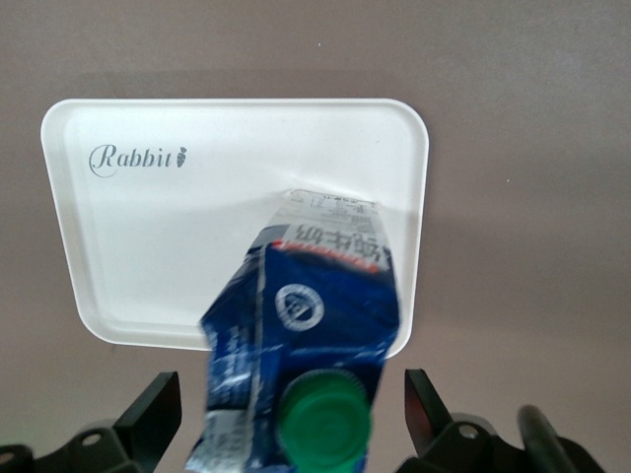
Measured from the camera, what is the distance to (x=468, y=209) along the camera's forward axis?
0.300 meters

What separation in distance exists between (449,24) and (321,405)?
262 mm

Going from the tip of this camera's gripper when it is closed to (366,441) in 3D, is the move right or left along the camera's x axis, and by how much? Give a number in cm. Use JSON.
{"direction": "right", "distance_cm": 2.7}

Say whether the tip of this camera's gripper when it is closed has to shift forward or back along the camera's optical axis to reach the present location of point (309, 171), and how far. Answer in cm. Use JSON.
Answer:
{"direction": "forward", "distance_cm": 13.6}

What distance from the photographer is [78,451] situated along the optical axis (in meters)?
0.098

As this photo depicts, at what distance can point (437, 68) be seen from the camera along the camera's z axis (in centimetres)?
27.1

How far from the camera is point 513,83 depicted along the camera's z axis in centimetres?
26.9

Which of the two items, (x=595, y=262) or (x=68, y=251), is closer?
(x=595, y=262)

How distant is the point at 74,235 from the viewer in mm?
333

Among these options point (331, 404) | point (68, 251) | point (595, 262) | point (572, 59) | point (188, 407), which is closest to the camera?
point (331, 404)

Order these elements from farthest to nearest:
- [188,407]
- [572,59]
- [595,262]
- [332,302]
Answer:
[188,407], [595,262], [572,59], [332,302]

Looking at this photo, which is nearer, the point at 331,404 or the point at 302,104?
the point at 331,404

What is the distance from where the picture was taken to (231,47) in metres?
0.280

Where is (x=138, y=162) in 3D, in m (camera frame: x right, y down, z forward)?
(-0.147, -0.062, 0.311)

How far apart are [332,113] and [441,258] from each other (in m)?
0.146

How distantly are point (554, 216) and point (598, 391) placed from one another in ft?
0.569

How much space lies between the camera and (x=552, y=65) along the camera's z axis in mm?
263

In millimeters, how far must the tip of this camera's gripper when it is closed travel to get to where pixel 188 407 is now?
280

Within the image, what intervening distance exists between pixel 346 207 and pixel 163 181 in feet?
0.508

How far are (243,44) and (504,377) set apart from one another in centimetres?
35.6

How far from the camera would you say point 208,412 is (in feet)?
0.413

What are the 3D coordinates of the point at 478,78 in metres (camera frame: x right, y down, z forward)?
(0.115, -0.114, 0.270)

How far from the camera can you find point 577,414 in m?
0.347

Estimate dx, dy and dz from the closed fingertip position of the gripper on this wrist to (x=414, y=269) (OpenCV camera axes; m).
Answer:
(0.090, -0.034, 0.150)

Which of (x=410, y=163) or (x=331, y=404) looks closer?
(x=331, y=404)

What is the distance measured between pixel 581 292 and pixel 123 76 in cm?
40.6

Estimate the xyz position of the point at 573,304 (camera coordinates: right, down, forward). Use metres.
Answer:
(0.213, 0.056, 0.315)
